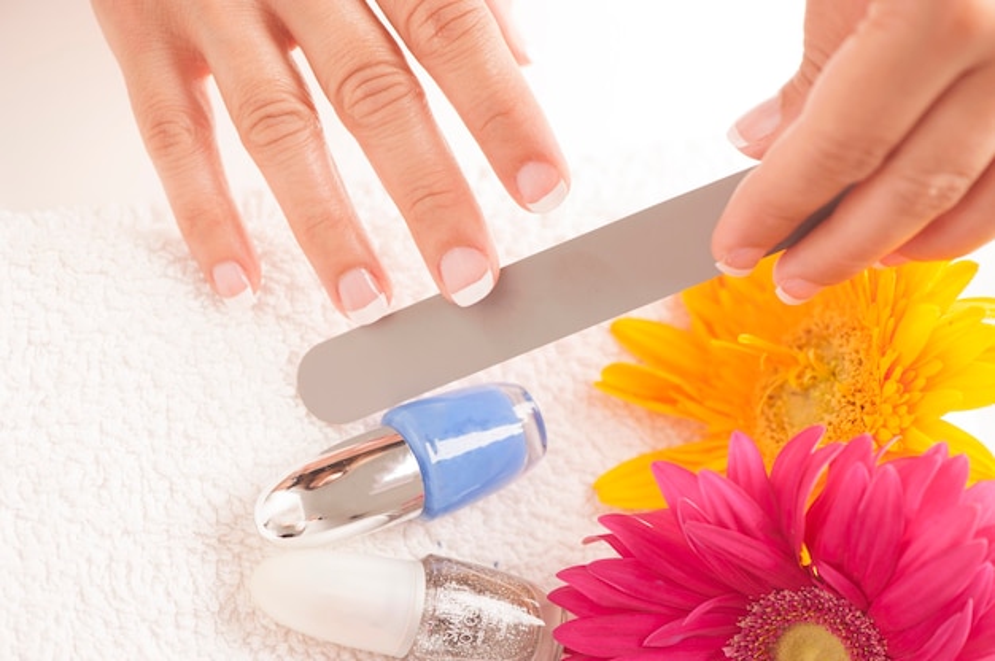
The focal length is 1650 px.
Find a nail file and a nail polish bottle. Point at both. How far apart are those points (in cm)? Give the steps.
Nail file: pixel (522, 309), depth ≈ 35.6 cm
Nail polish bottle: pixel (409, 466), depth ≈ 36.7 cm
Offset in the image plane ≈ 4.3 cm
Depth offset = 36.7 - 35.6 = 1.1 cm
Distance = √(offset in the image plane² + depth offset²) = √(4.3² + 1.1²) = 4.4 cm
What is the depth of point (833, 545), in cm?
33.0
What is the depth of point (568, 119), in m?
0.446
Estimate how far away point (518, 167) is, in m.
0.367
